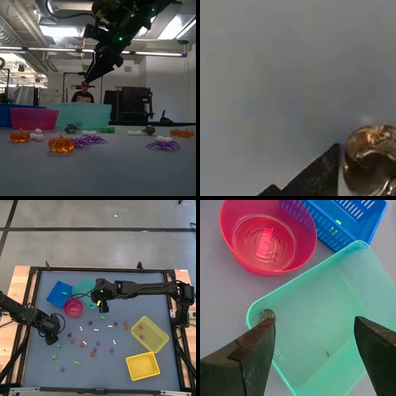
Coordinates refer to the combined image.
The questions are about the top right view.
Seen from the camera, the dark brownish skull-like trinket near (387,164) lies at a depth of 3.9 inches.
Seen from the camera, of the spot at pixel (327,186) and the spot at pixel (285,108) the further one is the spot at pixel (285,108).
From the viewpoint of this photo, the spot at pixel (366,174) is 4.0 inches away.
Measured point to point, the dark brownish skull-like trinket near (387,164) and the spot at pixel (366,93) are 0.8 inches apart.
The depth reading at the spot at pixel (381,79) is 3.8 inches.
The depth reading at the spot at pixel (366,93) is 3.8 inches.
